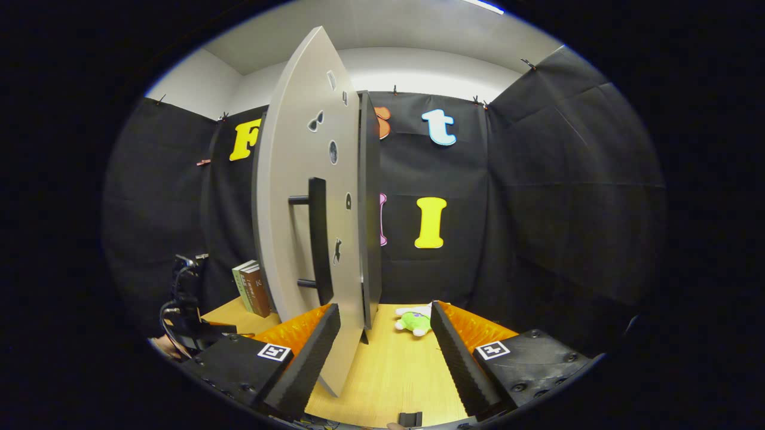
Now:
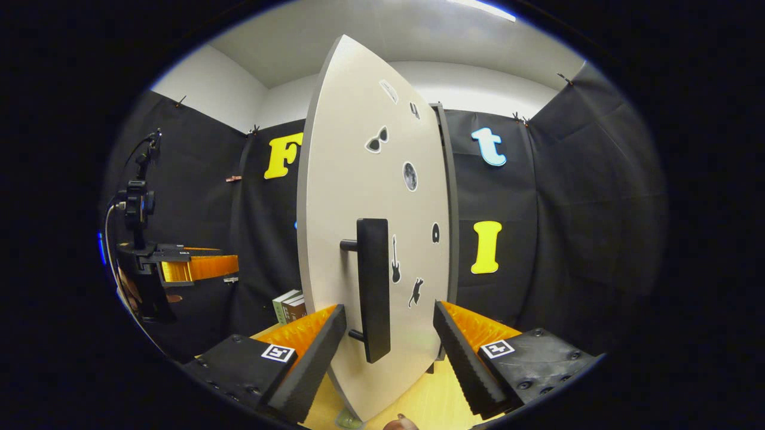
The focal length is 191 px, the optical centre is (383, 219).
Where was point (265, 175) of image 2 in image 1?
[230, 158]
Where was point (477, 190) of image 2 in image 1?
[423, 167]
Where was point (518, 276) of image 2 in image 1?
[464, 254]
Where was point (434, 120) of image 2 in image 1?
[356, 104]
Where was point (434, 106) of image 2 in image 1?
[360, 93]
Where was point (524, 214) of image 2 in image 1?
[472, 193]
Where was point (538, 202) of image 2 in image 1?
[489, 183]
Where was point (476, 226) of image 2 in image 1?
[419, 201]
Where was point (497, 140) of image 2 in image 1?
[449, 121]
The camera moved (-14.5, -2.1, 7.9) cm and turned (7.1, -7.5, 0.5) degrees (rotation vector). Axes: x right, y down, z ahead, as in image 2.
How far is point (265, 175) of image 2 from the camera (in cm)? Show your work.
In image 1: (230, 158)
Lens distortion: too large to triangulate
Depth ~ 96.3 cm
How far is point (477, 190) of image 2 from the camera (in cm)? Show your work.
In image 1: (423, 167)
Lens distortion: too large to triangulate
Depth ~ 85.9 cm
